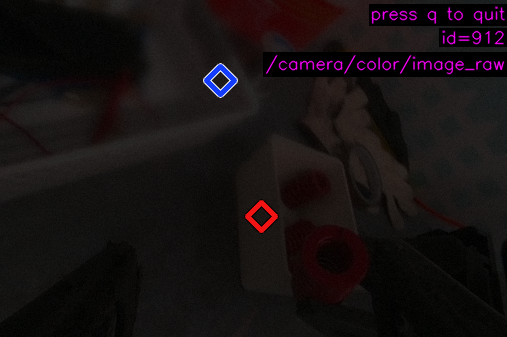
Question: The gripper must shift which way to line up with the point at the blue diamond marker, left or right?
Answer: left

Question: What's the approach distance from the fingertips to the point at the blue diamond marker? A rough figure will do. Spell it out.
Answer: three hundred thirty-four millimetres

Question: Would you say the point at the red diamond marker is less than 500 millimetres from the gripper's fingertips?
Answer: yes

